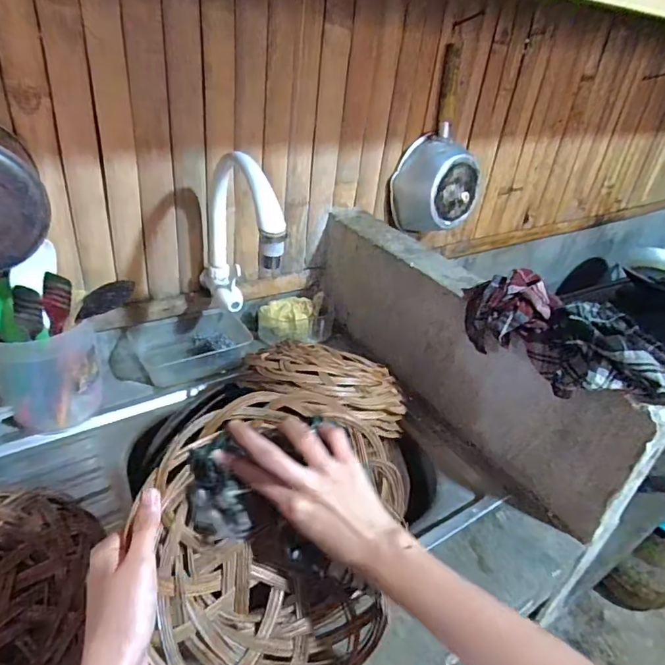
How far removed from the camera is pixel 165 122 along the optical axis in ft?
2.135

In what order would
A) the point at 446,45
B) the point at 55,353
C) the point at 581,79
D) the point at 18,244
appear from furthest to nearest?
1. the point at 581,79
2. the point at 446,45
3. the point at 55,353
4. the point at 18,244

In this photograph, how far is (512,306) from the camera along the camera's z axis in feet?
1.932

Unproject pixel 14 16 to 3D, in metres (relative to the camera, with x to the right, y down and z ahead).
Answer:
(-0.338, -0.336, 0.516)

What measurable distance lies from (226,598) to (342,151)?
695 mm

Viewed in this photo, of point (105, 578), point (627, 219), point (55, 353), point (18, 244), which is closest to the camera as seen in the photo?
point (105, 578)

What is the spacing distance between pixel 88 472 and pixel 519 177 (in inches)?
42.41

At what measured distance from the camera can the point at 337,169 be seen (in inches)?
33.27

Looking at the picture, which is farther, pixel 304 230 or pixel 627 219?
pixel 627 219

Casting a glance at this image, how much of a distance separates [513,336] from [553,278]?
101.4cm

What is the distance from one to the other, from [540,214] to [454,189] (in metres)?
0.482

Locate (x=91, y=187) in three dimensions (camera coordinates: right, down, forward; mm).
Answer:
(-319, -192, 644)

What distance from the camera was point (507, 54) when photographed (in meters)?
0.942

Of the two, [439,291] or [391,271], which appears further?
[391,271]

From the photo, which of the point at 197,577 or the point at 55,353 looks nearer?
the point at 197,577

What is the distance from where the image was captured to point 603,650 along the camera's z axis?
4.390 feet

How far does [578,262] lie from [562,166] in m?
0.431

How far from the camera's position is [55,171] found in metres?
0.610

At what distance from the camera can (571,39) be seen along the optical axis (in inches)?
40.28

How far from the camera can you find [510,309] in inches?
23.15

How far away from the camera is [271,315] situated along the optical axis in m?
0.862

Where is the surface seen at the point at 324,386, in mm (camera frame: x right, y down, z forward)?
(-10, 66, 588)

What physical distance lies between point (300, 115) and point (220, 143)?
140mm
